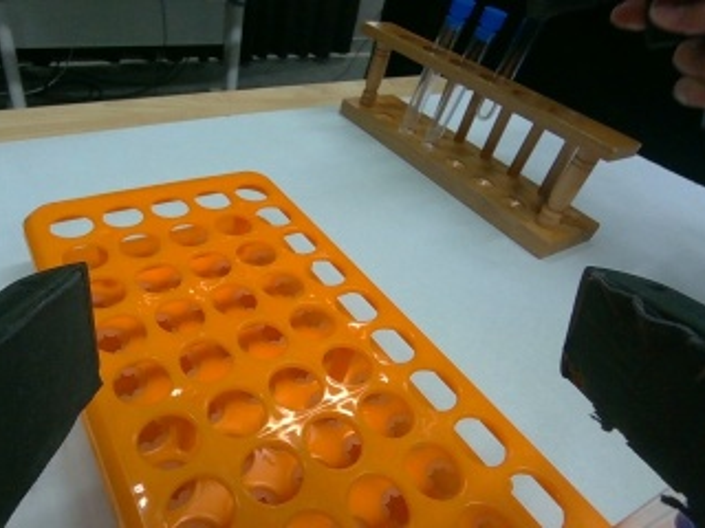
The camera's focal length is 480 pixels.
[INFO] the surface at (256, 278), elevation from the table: 1.9 inches.
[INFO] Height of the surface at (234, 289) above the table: 1.9 inches.
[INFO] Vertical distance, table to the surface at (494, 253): 0.0 inches.
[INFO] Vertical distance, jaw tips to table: 4.2 inches.
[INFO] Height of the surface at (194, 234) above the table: 1.8 inches.
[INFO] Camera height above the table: 7.2 inches.
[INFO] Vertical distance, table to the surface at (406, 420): 1.9 inches.
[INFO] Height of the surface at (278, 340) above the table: 1.8 inches.
